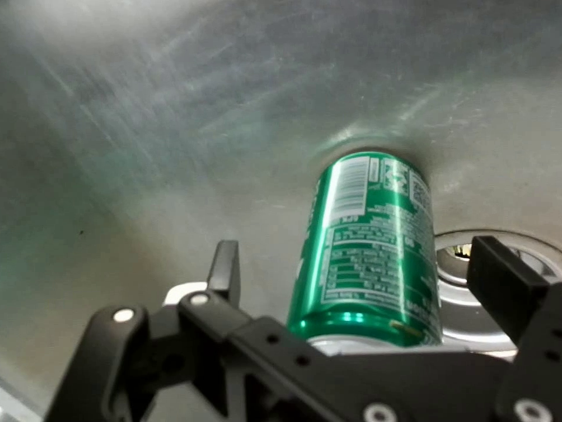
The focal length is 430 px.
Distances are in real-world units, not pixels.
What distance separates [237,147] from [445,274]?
148mm

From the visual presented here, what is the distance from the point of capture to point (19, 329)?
167 millimetres

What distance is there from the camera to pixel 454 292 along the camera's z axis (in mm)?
266

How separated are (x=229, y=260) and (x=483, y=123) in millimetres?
120

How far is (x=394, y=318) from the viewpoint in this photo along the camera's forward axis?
0.13 metres

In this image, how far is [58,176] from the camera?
188mm

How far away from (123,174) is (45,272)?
6.0 cm

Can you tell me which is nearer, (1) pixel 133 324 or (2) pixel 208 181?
(1) pixel 133 324

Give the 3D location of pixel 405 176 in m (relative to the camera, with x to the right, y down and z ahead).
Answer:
(0.055, -0.015, 0.191)

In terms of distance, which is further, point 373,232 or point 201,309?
point 373,232

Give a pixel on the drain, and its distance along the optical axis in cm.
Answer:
(465, 322), 26.9 cm

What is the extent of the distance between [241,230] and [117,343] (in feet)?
0.50

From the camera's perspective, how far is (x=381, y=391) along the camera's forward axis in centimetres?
7.6

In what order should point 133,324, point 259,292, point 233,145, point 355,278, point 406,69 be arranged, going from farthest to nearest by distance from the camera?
point 259,292 > point 233,145 > point 406,69 > point 355,278 > point 133,324

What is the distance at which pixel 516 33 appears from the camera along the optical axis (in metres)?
0.15

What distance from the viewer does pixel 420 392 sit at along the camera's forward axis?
0.281 feet

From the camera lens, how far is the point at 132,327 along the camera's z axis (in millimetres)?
102

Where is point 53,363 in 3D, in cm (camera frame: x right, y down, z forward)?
(-9.6, 6.4, 18.0)

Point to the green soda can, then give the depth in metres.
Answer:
(369, 234), 0.159 metres
